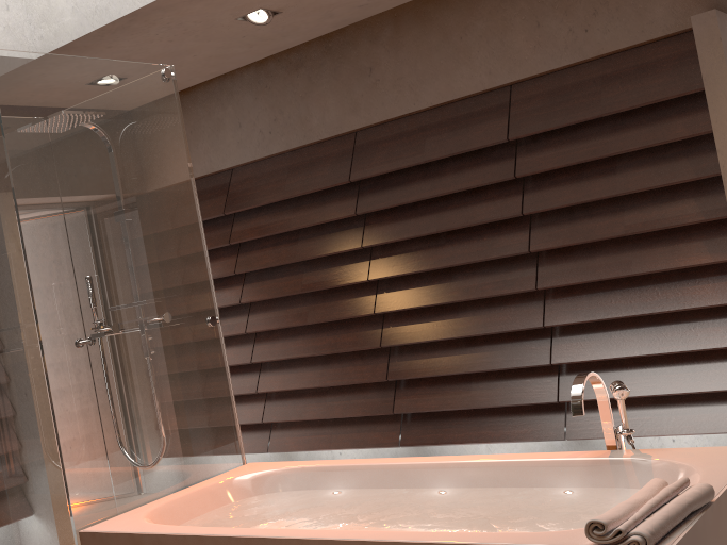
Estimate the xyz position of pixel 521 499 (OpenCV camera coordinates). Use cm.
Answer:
(48, 70, 296)

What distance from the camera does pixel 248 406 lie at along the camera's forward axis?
600 cm

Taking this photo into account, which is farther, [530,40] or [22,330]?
[530,40]

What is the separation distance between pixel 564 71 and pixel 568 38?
0.17m

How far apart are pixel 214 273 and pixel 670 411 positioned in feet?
9.40

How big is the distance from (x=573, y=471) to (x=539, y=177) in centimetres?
210

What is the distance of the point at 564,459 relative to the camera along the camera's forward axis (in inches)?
120

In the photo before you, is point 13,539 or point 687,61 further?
point 687,61

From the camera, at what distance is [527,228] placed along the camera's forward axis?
482 cm

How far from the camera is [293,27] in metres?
4.83

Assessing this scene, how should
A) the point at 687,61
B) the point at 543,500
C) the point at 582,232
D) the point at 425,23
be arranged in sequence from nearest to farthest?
the point at 543,500 < the point at 687,61 < the point at 582,232 < the point at 425,23

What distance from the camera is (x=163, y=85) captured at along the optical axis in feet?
12.7

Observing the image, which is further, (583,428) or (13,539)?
(583,428)

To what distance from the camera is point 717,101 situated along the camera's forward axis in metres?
4.04

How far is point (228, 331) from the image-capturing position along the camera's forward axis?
597cm

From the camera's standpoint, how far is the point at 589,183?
4.60 meters

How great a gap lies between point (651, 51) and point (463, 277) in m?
1.45

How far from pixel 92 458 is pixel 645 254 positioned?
2670 mm

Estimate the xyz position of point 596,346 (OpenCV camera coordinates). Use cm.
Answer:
(112, 36, 466)

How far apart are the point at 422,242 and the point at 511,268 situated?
0.55 m

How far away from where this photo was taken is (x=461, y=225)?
195 inches

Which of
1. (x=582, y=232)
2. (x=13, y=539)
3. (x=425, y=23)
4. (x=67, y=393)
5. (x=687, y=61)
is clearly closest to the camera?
(x=67, y=393)

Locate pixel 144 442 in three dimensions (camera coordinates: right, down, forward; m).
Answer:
(-0.82, 0.64, 3.50)
